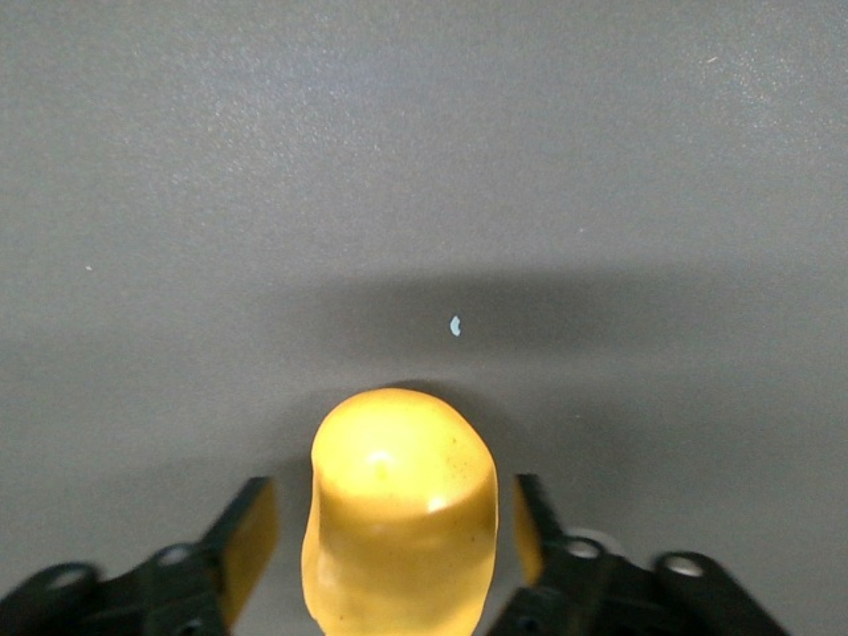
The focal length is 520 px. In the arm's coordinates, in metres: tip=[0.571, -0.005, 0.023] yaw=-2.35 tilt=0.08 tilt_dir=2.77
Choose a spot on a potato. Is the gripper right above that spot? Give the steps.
Potato: at (400, 518)
Where the gripper would land: (395, 517)
Gap right in the image ≈ 0.002 m
Gap up in the image ≈ 0.015 m
Image right, in the arm's axes = (cos(yaw), sin(yaw)) = (cos(-2.35), sin(-2.35)) = (-0.703, -0.711)
Image up, in the arm's axes = (-sin(yaw), cos(yaw)) = (0.711, -0.703)
Move = gap right · image right + gap up · image up = 0.002 · (-0.703, -0.711) + 0.015 · (0.711, -0.703) = (0.009, -0.012) m
New position = tip + move = (0.571, -0.005) + (0.009, -0.012) = (0.580, -0.017) m
Distance to move = √(0.009² + (-0.012)²) = 0.015 m
Lined up (within 0.02 m)? 0.015 < 0.02, so yes
